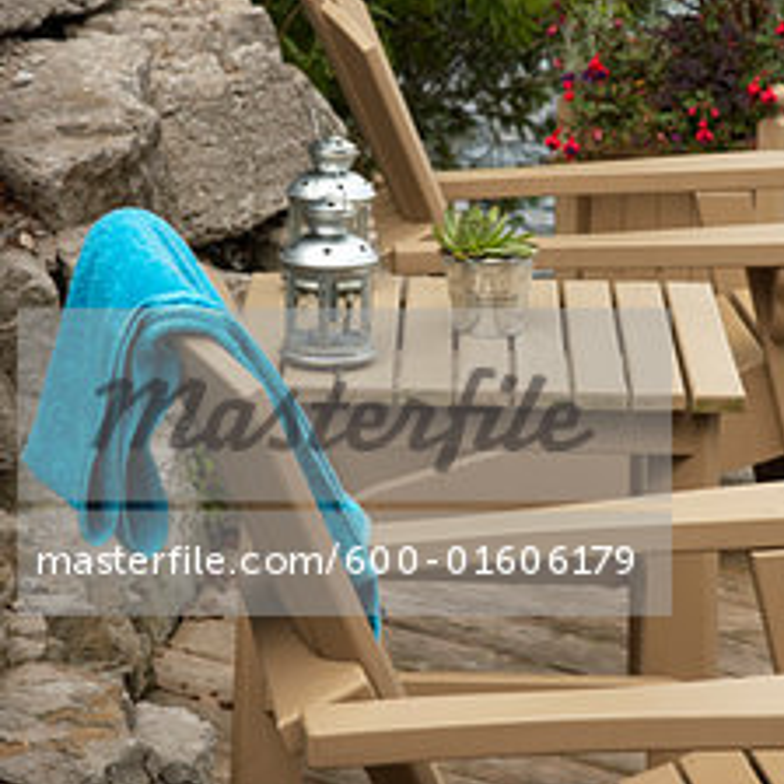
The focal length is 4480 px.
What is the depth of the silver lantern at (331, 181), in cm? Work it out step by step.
Endpoints: (346, 137), (288, 241)
Actual size ~ 15.3 cm
Size in the image = sqrt((346 - 288)**2 + (241 - 137)**2) = 119 px
Depth = focal length * actual size / size in the image = 4480 * 15.3 / 119 = 576.0 cm
